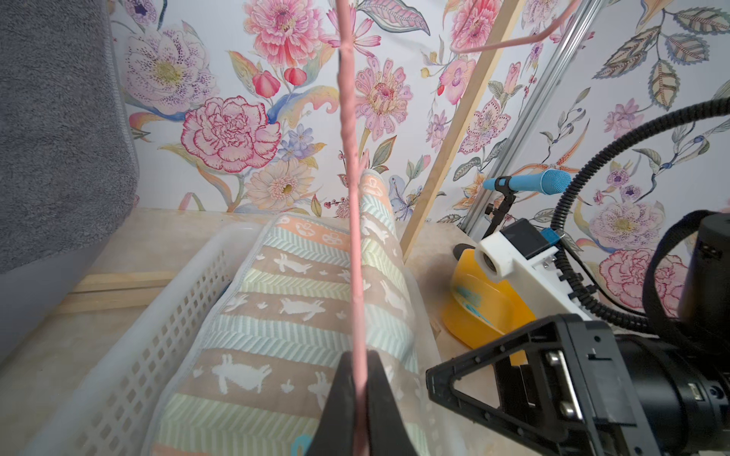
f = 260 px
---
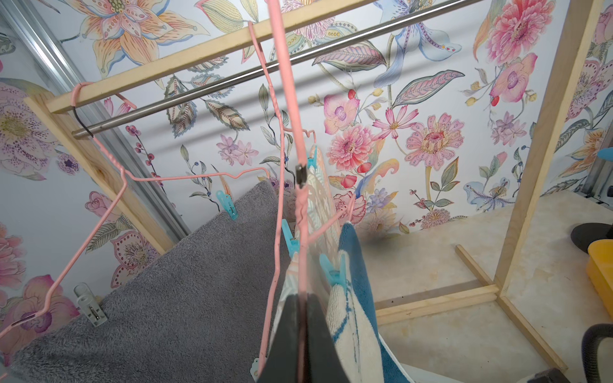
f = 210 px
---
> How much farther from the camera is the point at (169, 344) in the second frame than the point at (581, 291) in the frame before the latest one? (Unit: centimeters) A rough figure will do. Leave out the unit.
16
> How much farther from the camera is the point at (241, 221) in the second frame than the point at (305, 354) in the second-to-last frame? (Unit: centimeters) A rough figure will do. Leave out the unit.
19
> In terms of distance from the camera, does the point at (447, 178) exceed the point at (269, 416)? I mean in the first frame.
Yes.
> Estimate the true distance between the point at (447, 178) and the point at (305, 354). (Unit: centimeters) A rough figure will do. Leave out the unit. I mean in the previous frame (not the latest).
66
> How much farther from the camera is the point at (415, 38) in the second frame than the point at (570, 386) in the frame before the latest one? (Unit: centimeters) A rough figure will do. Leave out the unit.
32
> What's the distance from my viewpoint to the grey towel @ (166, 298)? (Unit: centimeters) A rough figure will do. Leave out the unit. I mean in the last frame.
34
